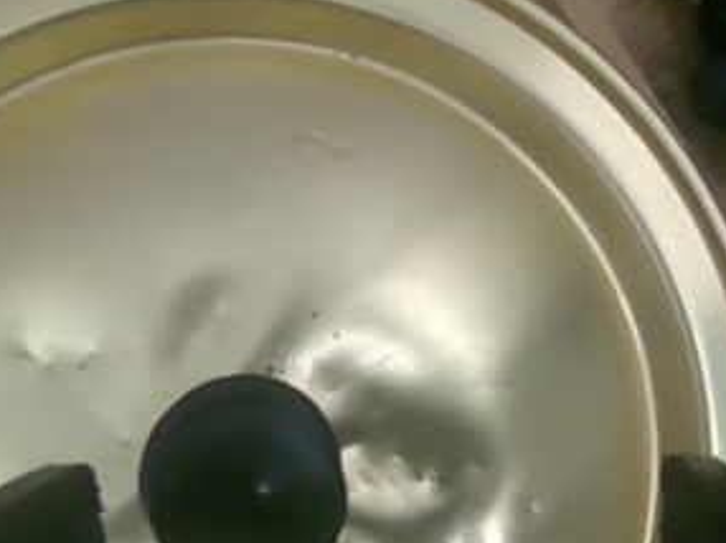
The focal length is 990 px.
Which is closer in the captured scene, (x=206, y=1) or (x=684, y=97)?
(x=206, y=1)

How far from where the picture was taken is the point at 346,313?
15.3 cm

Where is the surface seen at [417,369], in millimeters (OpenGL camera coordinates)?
(9, -15, -153)

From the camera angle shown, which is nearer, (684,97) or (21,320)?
(21,320)

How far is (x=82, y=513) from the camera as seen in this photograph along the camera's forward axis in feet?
0.388

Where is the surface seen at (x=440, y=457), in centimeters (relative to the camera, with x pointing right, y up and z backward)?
(1.2, -2.9, -15.2)

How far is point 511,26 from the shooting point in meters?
0.159

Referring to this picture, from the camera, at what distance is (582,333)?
16.0 centimetres

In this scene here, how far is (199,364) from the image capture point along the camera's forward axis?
0.491 feet

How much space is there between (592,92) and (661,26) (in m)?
0.086

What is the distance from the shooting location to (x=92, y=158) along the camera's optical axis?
15.5 cm

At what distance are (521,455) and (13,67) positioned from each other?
9.7cm

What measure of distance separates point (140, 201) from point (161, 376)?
2.7 cm

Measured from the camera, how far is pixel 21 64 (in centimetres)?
15.4

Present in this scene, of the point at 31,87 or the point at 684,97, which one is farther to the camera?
the point at 684,97

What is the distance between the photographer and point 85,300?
0.151 m

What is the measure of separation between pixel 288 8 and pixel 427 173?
3.4 cm

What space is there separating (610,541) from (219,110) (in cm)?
9.3

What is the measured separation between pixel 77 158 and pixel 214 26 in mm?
29

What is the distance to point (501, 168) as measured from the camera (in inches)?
6.34

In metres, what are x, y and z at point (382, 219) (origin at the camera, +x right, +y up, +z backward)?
(0.003, 0.008, -0.157)
